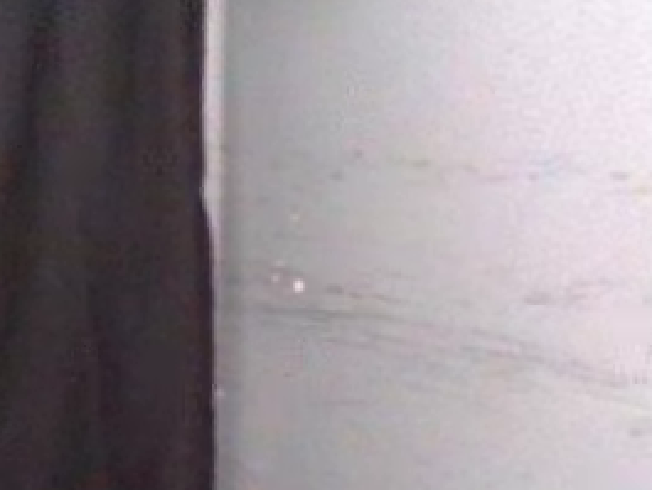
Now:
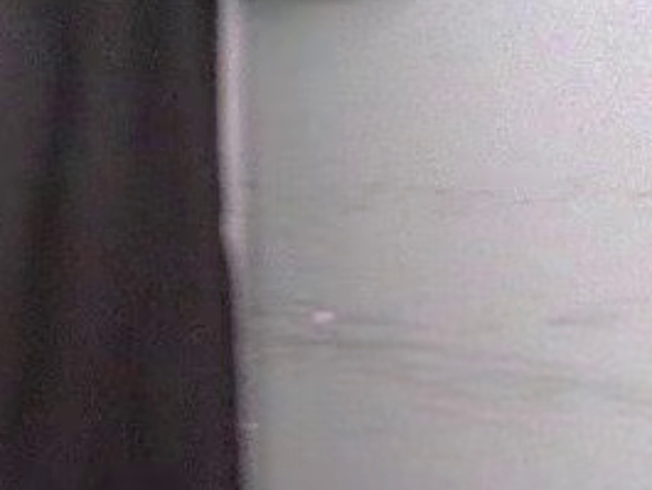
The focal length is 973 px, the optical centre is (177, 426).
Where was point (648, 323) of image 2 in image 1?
[622, 306]
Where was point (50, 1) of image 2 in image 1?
out of view
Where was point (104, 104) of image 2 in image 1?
[83, 62]
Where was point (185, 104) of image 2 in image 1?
[166, 65]
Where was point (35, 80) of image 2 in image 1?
[13, 34]
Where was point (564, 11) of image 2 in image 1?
out of view
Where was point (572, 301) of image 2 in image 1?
[547, 281]
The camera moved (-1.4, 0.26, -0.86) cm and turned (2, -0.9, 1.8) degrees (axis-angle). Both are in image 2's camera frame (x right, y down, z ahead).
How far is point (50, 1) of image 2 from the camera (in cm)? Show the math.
In image 1: out of view, so can't triangulate
Depth ≈ 85.8 cm
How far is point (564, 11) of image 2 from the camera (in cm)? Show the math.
In image 1: out of view, so can't triangulate
Depth ≈ 70.5 cm
